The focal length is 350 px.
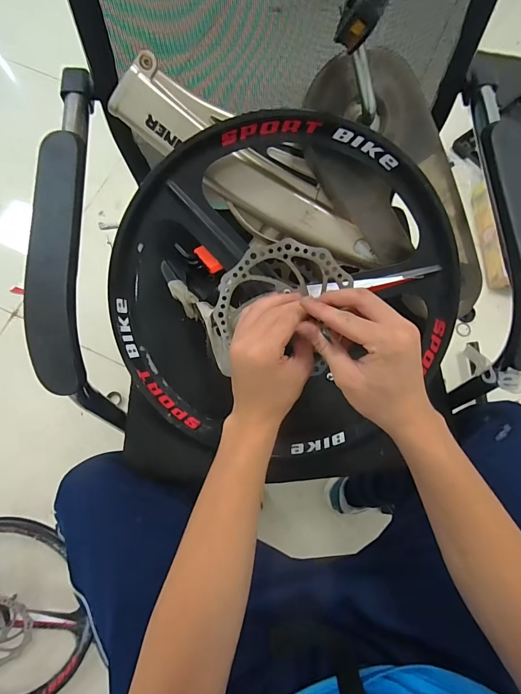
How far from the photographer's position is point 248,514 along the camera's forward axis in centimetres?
31.2

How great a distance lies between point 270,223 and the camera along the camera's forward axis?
46.3 cm

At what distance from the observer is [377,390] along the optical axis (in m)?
0.283

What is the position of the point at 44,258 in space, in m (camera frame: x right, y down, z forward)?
(-0.207, -0.084, 0.338)

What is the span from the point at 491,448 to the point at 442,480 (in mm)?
238

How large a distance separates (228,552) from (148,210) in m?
0.355

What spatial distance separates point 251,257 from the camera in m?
0.369

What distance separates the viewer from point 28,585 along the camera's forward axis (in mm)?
882

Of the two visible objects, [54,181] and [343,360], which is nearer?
[343,360]

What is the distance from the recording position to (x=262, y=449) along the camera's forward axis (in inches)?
12.89

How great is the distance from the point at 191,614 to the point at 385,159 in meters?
0.466

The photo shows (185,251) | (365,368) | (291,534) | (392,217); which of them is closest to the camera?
(365,368)

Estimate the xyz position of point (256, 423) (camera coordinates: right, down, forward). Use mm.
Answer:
(-4, 70, 325)

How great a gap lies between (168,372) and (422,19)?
0.562m

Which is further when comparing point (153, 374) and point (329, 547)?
point (329, 547)

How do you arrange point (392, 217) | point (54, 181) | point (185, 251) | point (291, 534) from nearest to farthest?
1. point (54, 181)
2. point (392, 217)
3. point (185, 251)
4. point (291, 534)

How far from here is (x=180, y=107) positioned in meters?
0.408

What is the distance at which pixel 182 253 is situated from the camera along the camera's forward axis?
0.558 m

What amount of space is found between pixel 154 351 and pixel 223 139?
33.3cm

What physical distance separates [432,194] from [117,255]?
1.179ft

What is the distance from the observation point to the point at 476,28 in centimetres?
38.8

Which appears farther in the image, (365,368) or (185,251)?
(185,251)

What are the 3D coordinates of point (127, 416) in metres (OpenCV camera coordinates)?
(-0.193, 0.102, 0.514)
